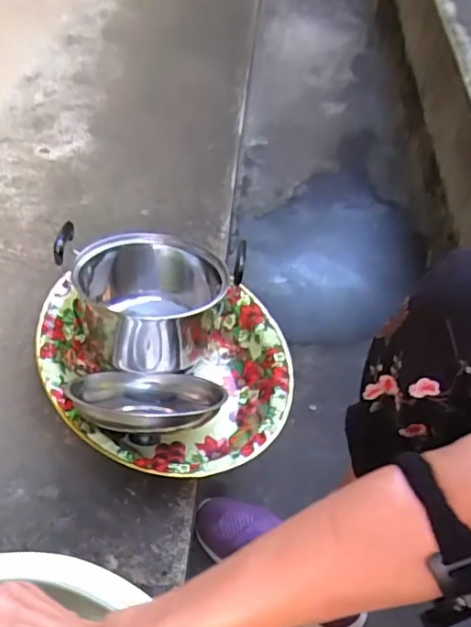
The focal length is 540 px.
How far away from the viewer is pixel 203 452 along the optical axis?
0.64 metres

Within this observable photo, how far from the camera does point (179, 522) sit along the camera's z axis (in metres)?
0.56

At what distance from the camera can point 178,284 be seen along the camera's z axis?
34.87 inches

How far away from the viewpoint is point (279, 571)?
0.26m

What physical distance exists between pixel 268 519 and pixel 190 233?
1.731 feet

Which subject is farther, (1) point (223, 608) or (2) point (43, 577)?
(2) point (43, 577)

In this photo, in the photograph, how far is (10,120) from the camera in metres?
1.18

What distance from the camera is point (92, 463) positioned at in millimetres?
613

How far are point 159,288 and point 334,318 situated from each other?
1.171ft

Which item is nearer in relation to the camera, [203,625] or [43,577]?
[203,625]

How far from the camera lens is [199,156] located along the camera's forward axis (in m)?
1.18

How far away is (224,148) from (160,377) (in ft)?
2.08

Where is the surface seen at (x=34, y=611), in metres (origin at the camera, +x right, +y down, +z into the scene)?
(-0.107, 0.158, 0.245)

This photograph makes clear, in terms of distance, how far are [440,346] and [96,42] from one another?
1.30 meters

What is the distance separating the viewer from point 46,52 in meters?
1.43

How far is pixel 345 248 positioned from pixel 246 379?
580mm

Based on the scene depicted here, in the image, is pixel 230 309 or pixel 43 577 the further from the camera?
pixel 230 309

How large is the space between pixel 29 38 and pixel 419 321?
138.9cm

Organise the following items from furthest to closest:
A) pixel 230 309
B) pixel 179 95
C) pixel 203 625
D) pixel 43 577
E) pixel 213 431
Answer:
pixel 179 95 > pixel 230 309 > pixel 213 431 > pixel 43 577 > pixel 203 625

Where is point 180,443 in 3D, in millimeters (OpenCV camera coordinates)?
(-67, 163, 649)

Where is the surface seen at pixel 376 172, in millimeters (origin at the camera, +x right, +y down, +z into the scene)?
(306, -280, 1452)

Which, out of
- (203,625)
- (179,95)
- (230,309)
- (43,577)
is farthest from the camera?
(179,95)

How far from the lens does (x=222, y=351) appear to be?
2.527 ft
